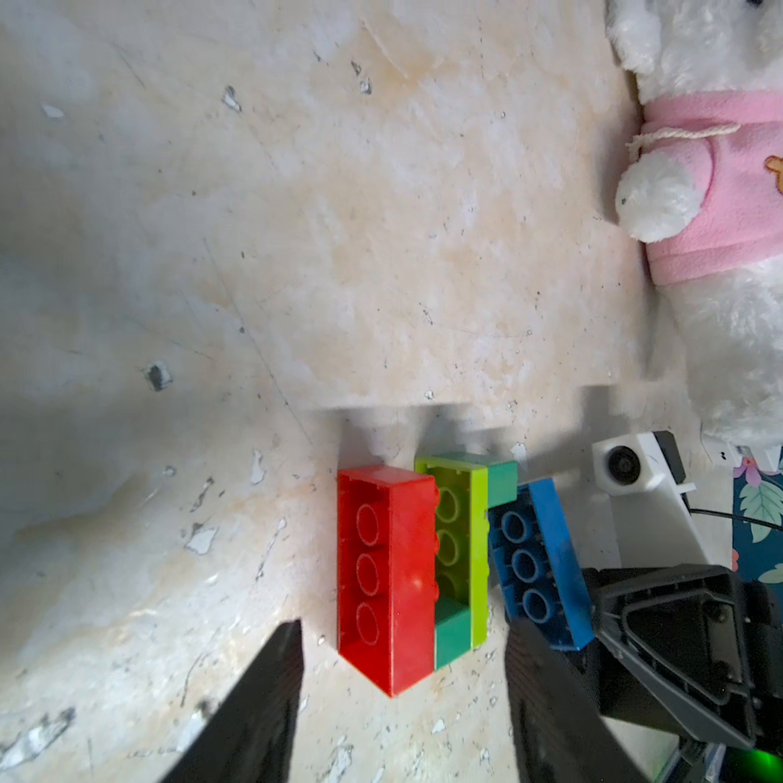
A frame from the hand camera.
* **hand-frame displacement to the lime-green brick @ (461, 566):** 0.7 in right; 1.6 in down; 2.3 in forward.
